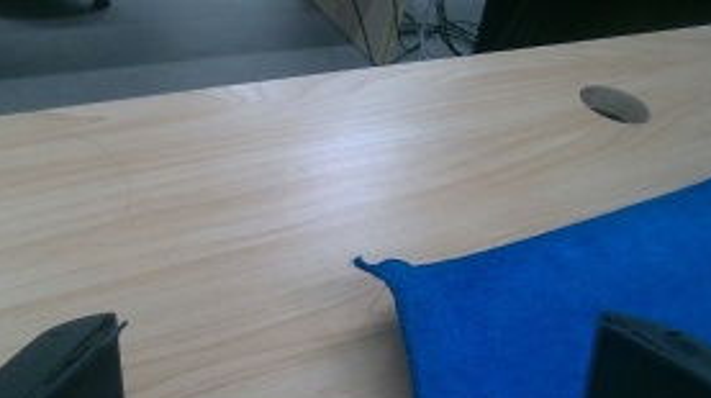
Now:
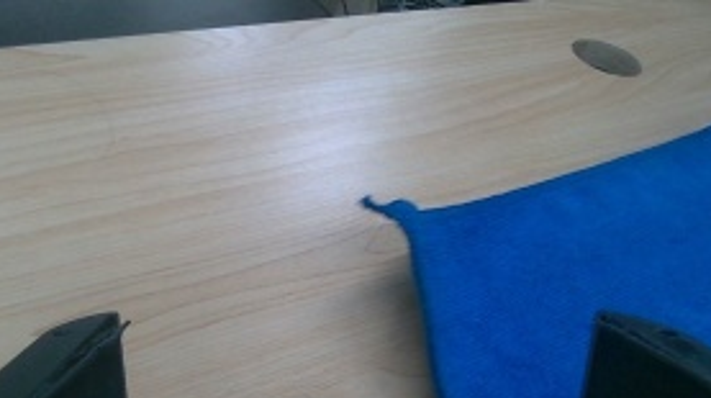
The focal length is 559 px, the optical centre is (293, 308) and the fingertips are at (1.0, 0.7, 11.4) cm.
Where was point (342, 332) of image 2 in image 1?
[343, 396]
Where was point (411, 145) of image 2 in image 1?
[417, 201]
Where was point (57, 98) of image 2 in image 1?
[81, 161]
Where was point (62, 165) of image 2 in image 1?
[84, 229]
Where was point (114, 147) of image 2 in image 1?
[132, 209]
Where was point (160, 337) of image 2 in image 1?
out of view
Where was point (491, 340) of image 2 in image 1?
[482, 388]
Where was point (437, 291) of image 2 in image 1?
[429, 342]
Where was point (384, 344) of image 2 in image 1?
out of view
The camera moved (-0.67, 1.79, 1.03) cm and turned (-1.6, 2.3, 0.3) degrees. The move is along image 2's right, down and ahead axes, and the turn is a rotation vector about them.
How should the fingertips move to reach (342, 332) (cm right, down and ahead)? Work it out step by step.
Same point in image 1: (343, 396)
Lens distortion: small
With the camera's turn undone = (343, 396) rotated by (1.6, -2.3, -0.3) degrees = (321, 380)
Parallax in y = 380 − 332 = 48 px
Pixels from centre = 380 − 308 = 72 px
Depth = (focal length × move down − pixels from centre × move ahead) / parallax = (559 × 1.79 − 72 × 1.03) / 48 = (1000.61 − 74.16) / 48 = 926.45 / 48 = 19.3 cm
Right of the camera = (x − centre x) × depth / focal length = (342 − 293) × 19.3 / 559 = 1.7 cm
Down from the camera = (y − centre y) × depth / focal length = (332 − 308) × 19.3 / 559 = 0.8 cm
From the fingertips = (right, down, depth) − fingertips = (1.7, 0.8, 19.3) − (1.0, 0.7, 11.4) = (0.7, 0.1, 7.9) cm
Between the fingers? no
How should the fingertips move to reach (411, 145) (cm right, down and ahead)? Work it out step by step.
Same point in image 1: (417, 201)
Lens distortion: small
With the camera's turn undone = (417, 201) rotated by (1.6, -2.3, -0.3) degrees = (394, 185)
Parallax in y = 185 − 145 = 40 px
Pixels from centre = 185 − 308 = -123 px
Depth = (focal length × move down − pixels from centre × move ahead) / parallax = (559 × 1.79 − (-123) × 1.03) / 40 = (1000.61 − (-126.69)) / 40 = 1127.3 / 40 = 28.2 cm
Right of the camera = (x − centre x) × depth / focal length = (411 − 293) × 28.2 / 559 = 6.0 cm
Down from the camera = (y − centre y) × depth / focal length = (145 − 308) × 28.2 / 559 = -8.2 cm
From the fingertips = (right, down, depth) − fingertips = (6.0, -8.2, 28.2) − (1.0, 0.7, 11.4) = (5.0, -8.9, 16.8) cm
Between the fingers? no
